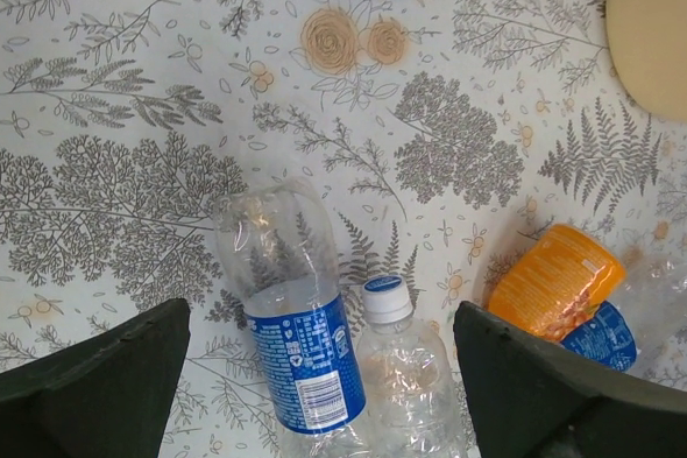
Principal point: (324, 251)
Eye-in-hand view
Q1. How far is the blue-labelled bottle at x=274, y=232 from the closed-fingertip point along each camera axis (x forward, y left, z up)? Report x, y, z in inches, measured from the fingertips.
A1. (5.4, 1.2, 1.2)

